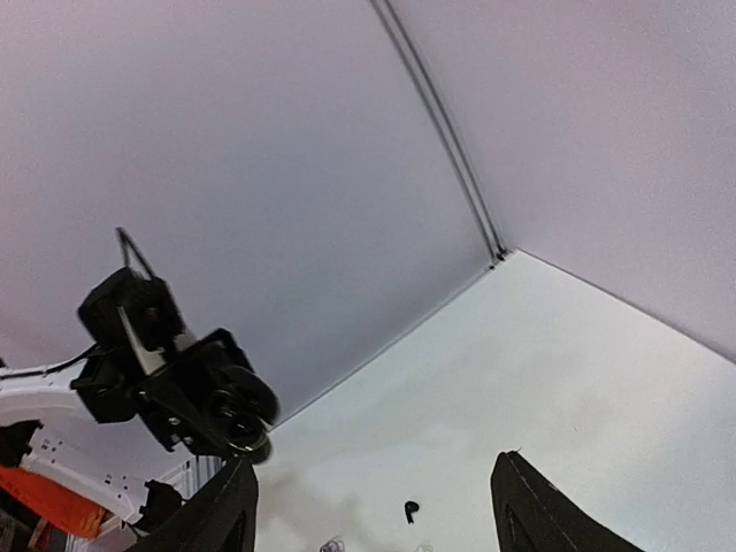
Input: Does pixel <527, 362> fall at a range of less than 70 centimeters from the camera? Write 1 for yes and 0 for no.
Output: 1
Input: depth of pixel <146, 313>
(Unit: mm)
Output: 229 millimeters.
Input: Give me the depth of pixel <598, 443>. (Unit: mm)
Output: 385 millimeters.
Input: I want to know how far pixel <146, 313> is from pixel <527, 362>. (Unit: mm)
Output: 499 millimeters.
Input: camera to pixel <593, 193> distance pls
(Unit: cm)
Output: 45.7 centimeters.
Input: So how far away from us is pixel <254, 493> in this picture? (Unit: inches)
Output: 3.6 inches.
